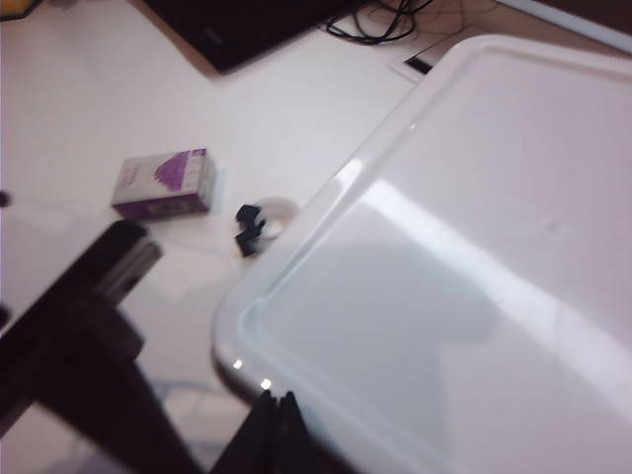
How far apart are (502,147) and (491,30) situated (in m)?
0.358

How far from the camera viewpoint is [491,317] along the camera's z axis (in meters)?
0.131

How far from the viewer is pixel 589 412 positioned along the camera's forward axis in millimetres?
115

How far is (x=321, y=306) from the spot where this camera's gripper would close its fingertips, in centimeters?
4.1

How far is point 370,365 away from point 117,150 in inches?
16.37

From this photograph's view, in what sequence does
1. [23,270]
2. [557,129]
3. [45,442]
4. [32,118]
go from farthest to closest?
[32,118]
[23,270]
[45,442]
[557,129]

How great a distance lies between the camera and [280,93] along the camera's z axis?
1.519 feet

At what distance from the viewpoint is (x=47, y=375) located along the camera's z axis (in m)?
0.110

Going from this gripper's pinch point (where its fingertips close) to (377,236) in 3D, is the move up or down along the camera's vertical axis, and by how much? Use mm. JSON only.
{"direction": "up", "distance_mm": 37}

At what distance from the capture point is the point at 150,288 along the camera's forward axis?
34.0cm

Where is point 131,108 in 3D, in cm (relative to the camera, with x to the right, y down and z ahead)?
(-20.9, -14.0, 49.7)

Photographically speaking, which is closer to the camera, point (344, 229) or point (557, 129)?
point (344, 229)

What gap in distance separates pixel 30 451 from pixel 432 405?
282 millimetres

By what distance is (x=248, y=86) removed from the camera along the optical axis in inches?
18.95

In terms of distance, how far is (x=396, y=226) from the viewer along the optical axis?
150 millimetres

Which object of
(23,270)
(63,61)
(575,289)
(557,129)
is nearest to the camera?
(575,289)

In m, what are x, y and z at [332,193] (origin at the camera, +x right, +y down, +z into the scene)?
(0.004, -0.015, 0.156)

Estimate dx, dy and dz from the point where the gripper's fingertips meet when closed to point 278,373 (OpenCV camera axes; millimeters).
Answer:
(-2, -1, 22)

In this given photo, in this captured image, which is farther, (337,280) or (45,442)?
(45,442)

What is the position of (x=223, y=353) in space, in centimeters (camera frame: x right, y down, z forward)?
(-2.7, 3.2, 12.2)

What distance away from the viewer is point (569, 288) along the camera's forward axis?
13.5cm

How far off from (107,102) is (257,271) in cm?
46.6

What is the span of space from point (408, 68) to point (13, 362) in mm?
425

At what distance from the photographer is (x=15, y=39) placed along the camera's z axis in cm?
67.5

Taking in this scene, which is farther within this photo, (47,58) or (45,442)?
(47,58)

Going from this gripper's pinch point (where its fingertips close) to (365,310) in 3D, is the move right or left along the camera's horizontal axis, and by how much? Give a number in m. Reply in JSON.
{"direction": "right", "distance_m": 0.022}

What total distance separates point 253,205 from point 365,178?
0.201 metres
